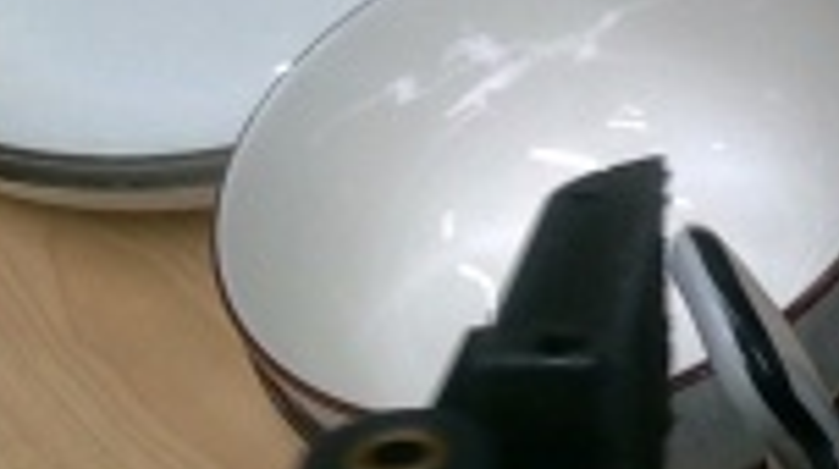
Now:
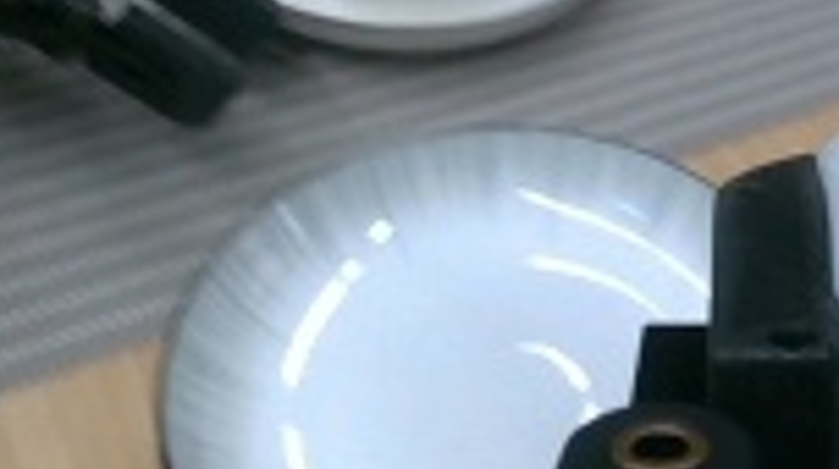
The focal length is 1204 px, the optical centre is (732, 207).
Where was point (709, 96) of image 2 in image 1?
out of view
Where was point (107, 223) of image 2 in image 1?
out of view
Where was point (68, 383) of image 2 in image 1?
out of view
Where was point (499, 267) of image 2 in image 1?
out of view
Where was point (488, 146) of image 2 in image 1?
out of view
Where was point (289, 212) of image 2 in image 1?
out of view
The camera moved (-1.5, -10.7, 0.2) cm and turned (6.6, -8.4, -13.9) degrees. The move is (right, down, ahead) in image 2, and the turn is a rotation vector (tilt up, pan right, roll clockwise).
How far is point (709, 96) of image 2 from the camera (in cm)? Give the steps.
Match in image 1: out of view, so can't triangulate
Estimated depth: about 46.7 cm
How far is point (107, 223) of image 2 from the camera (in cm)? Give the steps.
Match in image 1: out of view, so can't triangulate
Estimated depth: about 37.4 cm
